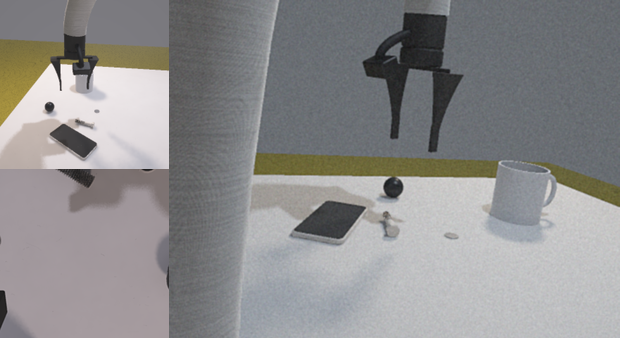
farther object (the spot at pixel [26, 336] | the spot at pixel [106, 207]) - the spot at pixel [26, 336]
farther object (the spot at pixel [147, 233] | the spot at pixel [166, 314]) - the spot at pixel [166, 314]
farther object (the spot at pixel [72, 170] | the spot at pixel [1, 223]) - the spot at pixel [1, 223]
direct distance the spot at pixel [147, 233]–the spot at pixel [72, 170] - 93mm
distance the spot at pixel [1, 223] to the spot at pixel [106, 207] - 98mm
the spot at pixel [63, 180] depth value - 222mm
